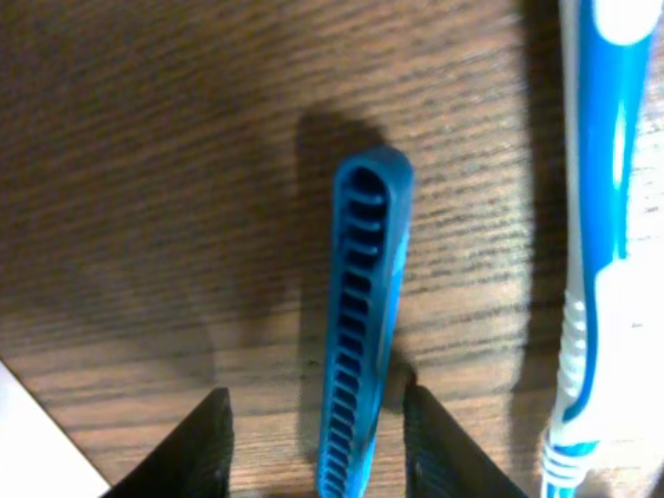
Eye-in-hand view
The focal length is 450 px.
depth from camera for the spot at column 360, row 318
Use centimeters. -> 7.9
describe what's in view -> A slim blue plastic piece with a row of hollow slots lies on a dark brown wood-look surface between two dark gripper fingers, with a blue and white handle on the right and something white in the lower left corner.
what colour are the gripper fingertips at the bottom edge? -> They're black or very dark grey.
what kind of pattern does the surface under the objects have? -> streaky wood grain
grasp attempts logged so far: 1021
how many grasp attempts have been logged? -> 1021 attempts
